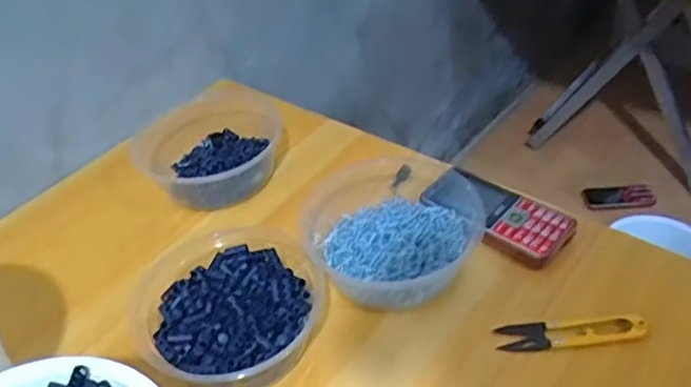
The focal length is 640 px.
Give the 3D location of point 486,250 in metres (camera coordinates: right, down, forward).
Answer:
(0.120, 0.049, 0.546)

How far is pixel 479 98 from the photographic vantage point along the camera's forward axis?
4.602ft

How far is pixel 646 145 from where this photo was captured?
1.432m

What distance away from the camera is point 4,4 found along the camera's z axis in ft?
1.945

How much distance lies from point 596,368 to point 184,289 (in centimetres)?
30.4

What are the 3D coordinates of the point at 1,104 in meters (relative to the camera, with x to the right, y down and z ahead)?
(-0.331, -0.086, 0.618)

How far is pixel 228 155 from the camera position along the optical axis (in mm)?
670

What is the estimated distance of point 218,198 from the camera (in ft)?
2.011

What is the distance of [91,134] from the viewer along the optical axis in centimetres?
69.1

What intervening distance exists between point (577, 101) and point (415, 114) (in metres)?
0.374

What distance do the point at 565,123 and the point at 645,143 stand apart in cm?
24.5

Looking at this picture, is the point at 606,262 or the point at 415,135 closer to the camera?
the point at 606,262

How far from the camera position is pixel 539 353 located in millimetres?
465

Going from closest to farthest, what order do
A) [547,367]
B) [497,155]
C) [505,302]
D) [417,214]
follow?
[547,367] → [505,302] → [417,214] → [497,155]

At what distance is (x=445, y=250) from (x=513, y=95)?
102.6 cm

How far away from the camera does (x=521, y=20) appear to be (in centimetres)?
135.7

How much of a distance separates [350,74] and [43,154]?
0.517 meters

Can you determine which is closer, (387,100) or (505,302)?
(505,302)

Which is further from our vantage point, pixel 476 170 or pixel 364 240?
pixel 476 170

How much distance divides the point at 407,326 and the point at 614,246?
0.190 m

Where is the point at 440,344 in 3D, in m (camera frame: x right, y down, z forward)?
(0.071, 0.113, 0.478)

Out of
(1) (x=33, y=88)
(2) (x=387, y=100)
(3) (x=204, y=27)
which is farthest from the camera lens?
(2) (x=387, y=100)

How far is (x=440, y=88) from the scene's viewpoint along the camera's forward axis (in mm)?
1238
